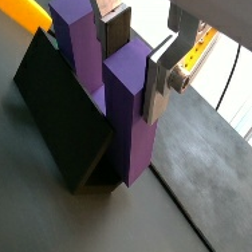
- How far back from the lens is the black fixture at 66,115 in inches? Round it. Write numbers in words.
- seven inches
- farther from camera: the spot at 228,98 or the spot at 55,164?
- the spot at 228,98
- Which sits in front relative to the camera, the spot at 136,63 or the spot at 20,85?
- the spot at 136,63
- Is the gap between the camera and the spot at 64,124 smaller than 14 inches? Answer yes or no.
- yes
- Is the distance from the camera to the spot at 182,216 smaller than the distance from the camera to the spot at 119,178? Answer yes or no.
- no
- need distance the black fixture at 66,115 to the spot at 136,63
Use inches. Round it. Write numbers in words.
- three inches
